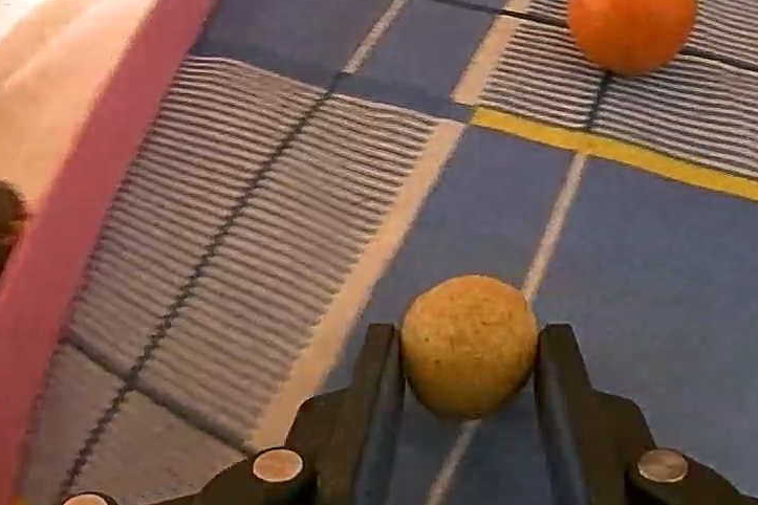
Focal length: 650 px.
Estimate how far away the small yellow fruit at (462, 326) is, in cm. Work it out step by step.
Physical size ~ 2.6 cm
Edges: (444, 281), (495, 409)
Size in pixels = sqrt((495 - 444)**2 + (409 - 281)**2) = 138 px
Distance from the camera = focal length * physical size / size in pixels = 650 * 2.6 / 138 = 12.2 cm
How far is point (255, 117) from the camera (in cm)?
18.8
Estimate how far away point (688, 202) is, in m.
0.160
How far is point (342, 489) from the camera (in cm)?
7.5
